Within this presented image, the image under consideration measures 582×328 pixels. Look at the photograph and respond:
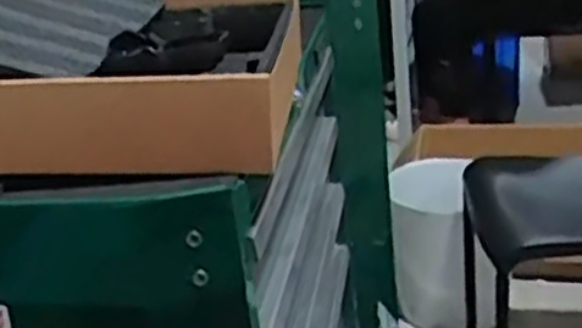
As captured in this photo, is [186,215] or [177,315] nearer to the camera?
[186,215]

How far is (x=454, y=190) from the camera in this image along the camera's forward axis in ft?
6.925

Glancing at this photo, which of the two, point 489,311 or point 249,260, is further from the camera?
point 489,311

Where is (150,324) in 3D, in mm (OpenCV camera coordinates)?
(-126, 145, 778)

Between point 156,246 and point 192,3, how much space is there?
1.432ft

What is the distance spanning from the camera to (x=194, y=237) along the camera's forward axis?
683 mm

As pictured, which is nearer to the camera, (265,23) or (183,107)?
(183,107)

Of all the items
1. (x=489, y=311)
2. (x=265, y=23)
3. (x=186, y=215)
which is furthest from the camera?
(x=489, y=311)

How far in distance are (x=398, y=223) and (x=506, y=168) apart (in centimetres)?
25.9

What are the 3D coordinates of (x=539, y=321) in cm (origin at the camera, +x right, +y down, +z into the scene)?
(54.8, 34.7, 202.7)

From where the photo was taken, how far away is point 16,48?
76.4 centimetres

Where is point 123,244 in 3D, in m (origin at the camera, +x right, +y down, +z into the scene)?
(-0.138, 0.066, 0.707)

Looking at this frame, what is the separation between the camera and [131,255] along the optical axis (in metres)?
0.717

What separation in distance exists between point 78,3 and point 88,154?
0.866ft

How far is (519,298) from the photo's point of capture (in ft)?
7.314

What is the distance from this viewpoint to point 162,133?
0.748 m

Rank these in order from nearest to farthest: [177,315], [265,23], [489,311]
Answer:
[177,315] → [265,23] → [489,311]

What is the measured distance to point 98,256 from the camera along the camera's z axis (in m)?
0.729

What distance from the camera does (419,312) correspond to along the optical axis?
199.1 centimetres

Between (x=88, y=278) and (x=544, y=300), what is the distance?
1.666m

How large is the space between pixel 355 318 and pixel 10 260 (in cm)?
83.2

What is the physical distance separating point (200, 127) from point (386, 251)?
1.227 m

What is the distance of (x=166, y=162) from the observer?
0.773 m
